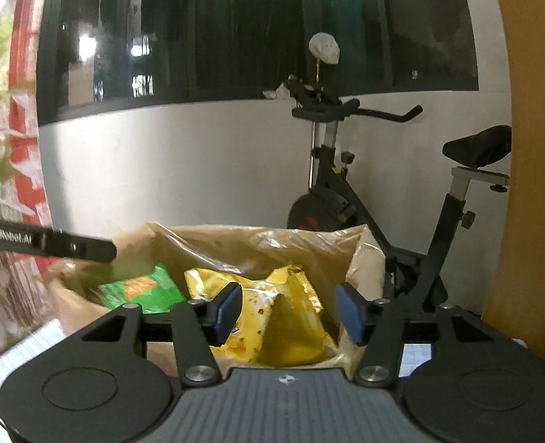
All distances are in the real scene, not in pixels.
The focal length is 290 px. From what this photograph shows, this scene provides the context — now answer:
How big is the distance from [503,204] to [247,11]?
161.3 centimetres

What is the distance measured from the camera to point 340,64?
150.4 centimetres

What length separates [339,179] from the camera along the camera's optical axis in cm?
115.4

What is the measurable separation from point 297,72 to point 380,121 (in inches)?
26.53

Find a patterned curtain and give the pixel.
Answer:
(3, 152)

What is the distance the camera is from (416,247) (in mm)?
1209

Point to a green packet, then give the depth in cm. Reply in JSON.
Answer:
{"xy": [142, 289], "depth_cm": 31.4}

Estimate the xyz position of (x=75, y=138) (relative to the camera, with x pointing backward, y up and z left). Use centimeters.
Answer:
(-98.9, 33.3, 81.4)

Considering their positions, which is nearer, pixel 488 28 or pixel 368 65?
pixel 488 28

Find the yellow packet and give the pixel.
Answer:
(285, 322)

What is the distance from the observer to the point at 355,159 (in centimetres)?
142.6

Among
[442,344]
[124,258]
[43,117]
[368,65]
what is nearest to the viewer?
[442,344]

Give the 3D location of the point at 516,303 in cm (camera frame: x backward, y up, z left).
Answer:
(-37.7, -14.8, -42.7)

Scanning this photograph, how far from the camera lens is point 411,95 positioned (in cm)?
106.1

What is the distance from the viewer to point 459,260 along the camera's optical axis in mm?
1008

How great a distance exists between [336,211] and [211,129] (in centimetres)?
68.1

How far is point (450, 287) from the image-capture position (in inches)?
41.83

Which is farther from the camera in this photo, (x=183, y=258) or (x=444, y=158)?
(x=444, y=158)

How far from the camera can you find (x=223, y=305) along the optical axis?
4.02 inches

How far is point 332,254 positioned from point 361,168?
120.0 cm
